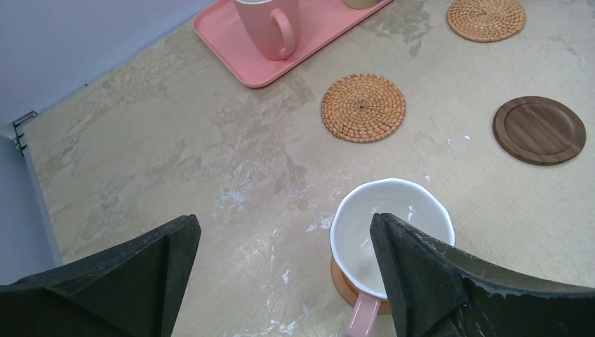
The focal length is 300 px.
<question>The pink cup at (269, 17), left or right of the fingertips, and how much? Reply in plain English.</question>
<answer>For the pink cup at (269, 17): 32mm left.</answer>
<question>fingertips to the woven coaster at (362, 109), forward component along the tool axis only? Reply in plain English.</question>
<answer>I'd say 240mm.</answer>
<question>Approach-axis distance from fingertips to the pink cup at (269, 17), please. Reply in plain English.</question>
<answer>That'd be 308mm.</answer>
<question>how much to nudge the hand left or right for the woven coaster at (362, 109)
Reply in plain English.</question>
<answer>Approximately 86mm right.</answer>
